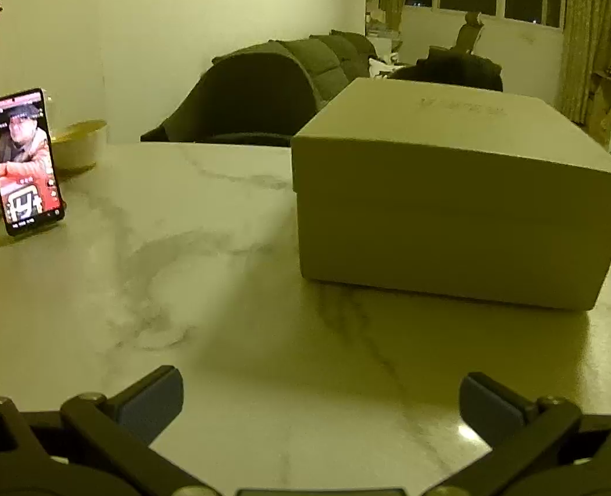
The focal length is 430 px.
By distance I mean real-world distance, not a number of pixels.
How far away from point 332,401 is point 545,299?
0.583ft

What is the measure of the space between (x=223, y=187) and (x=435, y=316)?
306 millimetres

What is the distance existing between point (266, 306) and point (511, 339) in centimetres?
17.5

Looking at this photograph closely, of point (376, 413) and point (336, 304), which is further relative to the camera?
point (336, 304)

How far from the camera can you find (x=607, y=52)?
3.361 m

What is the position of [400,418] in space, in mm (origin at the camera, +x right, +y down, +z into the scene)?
(51, 92, 219)

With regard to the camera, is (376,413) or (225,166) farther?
(225,166)

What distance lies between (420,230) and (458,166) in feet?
0.177

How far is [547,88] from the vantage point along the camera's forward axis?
4.052 metres

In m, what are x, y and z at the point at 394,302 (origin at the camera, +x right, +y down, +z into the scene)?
(0.065, 0.039, 0.311)

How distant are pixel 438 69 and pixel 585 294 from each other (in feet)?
2.657

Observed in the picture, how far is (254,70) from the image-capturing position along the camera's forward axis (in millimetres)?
1205

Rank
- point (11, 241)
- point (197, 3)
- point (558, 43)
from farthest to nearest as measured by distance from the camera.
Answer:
point (558, 43)
point (197, 3)
point (11, 241)

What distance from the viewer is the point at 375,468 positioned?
191mm

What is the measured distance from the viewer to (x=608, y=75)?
3371mm

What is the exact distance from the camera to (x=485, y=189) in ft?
0.841

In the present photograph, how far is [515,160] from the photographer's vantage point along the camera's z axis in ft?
0.787

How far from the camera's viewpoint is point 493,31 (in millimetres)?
4013

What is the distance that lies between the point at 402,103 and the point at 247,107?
3.246ft

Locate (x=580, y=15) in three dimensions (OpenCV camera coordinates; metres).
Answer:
(2.792, -2.469, 3.345)

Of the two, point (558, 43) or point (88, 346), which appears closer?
point (88, 346)

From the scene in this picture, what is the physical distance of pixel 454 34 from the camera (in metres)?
4.191

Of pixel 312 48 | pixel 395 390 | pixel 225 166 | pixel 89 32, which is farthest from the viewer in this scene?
pixel 312 48
